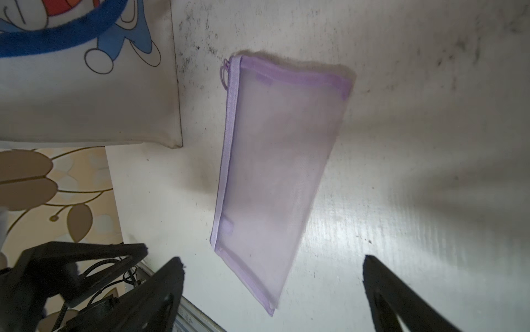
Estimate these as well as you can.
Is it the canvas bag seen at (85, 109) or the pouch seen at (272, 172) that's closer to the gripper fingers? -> The pouch
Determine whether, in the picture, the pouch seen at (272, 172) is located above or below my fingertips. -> Above
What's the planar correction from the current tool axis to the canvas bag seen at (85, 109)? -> 207 mm left, 45 mm up
